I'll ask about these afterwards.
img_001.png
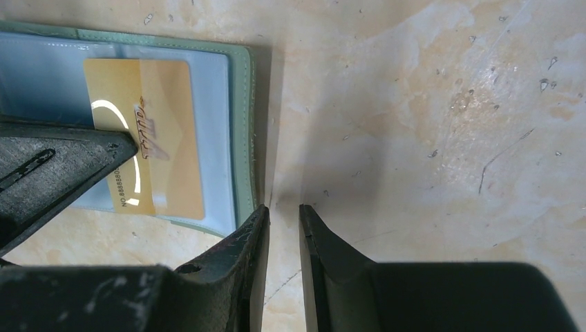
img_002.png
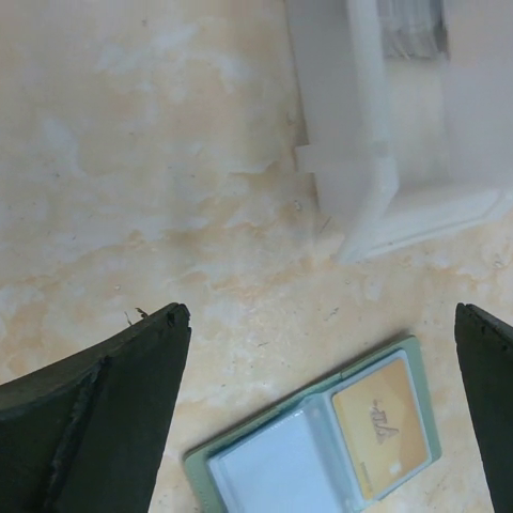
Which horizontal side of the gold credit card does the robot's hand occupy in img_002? left
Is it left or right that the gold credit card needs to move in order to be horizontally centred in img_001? right
